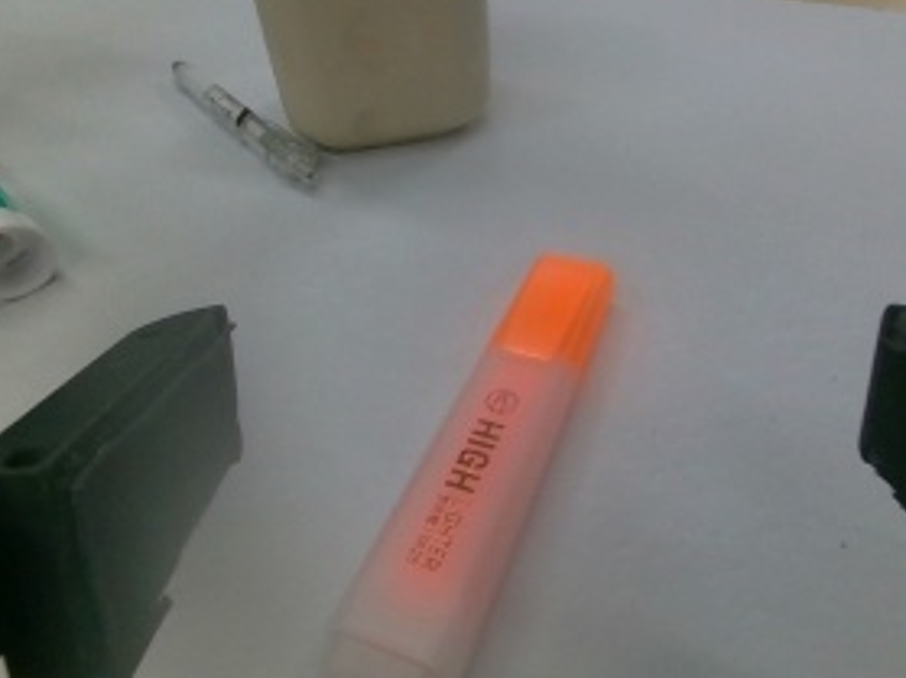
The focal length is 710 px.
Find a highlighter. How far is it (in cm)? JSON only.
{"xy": [423, 592], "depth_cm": 12.7}
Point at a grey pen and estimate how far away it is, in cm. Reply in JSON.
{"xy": [293, 157], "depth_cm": 26.2}
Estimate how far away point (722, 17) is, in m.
0.36
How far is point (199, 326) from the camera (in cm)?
8.6
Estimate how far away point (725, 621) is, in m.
0.13
